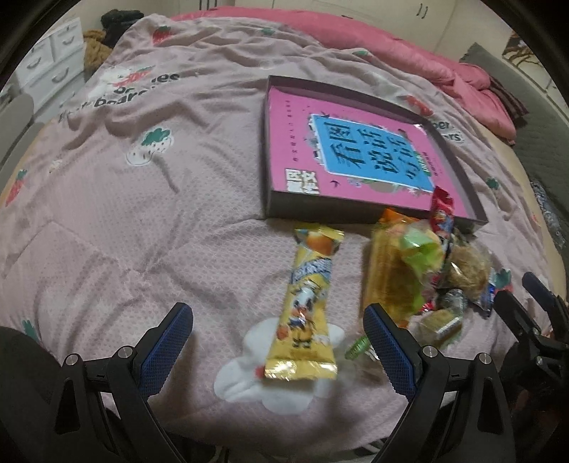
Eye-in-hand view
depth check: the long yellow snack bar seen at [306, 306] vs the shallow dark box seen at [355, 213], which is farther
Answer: shallow dark box
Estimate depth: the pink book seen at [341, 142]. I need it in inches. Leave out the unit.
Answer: 9.4
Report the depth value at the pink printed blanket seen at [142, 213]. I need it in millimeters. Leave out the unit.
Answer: 159
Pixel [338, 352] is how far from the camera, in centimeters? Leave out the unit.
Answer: 14.2
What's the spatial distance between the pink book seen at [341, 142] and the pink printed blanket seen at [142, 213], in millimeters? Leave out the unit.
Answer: 229
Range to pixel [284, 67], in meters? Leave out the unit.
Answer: 0.316
